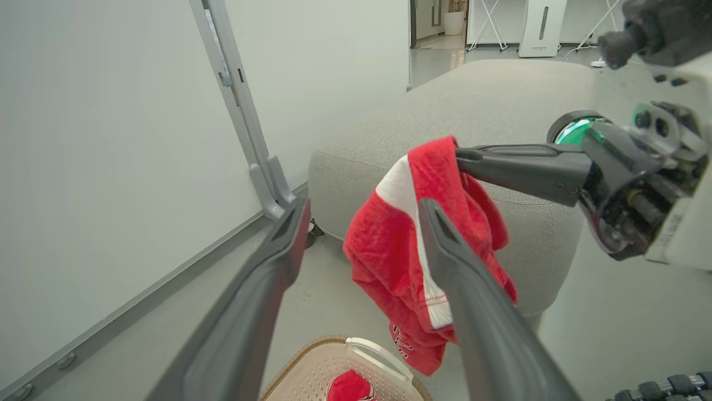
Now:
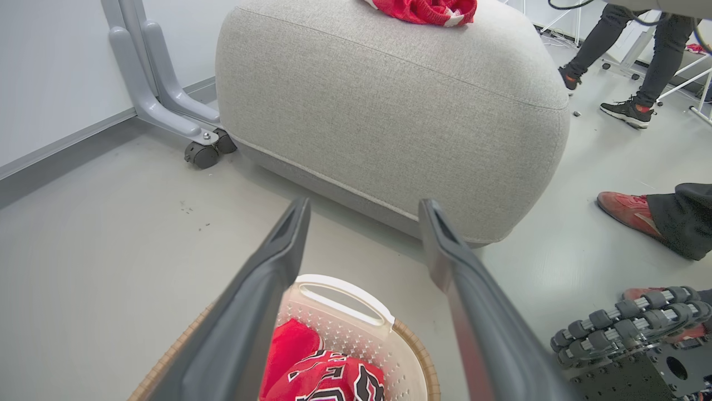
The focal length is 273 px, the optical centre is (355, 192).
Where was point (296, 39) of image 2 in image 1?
[350, 170]
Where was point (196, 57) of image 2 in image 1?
[300, 168]
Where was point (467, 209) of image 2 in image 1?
hidden
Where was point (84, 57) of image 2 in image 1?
[236, 186]
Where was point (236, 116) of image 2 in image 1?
[321, 216]
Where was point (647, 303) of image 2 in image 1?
[672, 386]
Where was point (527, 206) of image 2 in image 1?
[547, 284]
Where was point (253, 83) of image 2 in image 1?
[329, 197]
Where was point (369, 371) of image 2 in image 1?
out of view
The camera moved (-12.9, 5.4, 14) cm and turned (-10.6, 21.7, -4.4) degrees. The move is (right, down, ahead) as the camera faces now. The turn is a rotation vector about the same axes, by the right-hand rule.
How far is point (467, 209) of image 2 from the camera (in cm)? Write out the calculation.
Match in image 1: hidden, so can't triangulate
Depth ≈ 39.2 cm
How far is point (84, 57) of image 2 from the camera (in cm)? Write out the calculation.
Match in image 1: (236, 186)
Lens distortion: too large to triangulate
Depth ≈ 45.0 cm
